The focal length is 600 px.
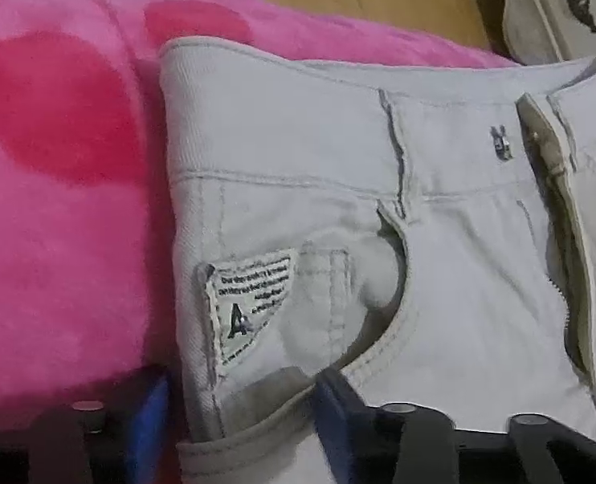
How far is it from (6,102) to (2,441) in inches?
3.48

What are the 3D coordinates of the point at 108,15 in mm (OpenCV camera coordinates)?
(-56, -68, 166)

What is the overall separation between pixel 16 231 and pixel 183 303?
0.141 feet

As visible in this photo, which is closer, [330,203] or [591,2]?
[330,203]

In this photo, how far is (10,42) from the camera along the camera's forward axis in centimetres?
14.1

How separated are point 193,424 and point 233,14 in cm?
14.1

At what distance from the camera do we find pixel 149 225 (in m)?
0.150

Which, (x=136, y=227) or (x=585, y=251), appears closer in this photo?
(x=136, y=227)

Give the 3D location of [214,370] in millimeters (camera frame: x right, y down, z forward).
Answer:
(-19, 30, 138)

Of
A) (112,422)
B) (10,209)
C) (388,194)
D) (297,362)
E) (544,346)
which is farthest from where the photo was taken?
(544,346)

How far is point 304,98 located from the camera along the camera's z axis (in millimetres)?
172

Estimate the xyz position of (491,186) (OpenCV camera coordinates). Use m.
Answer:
(0.078, -0.022, 0.234)

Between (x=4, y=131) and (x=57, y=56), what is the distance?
28mm

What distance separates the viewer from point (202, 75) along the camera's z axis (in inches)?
5.92

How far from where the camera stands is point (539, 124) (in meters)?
0.262

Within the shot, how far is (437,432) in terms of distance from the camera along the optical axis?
0.095 meters

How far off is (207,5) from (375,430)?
0.509 ft

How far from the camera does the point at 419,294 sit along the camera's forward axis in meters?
0.192

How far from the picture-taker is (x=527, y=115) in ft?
0.867

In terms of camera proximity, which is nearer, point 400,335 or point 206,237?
point 206,237

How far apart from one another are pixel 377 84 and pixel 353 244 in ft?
0.203

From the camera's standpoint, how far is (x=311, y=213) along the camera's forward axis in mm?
165

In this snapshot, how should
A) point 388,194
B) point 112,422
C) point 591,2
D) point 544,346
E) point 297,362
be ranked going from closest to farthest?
1. point 112,422
2. point 297,362
3. point 388,194
4. point 544,346
5. point 591,2
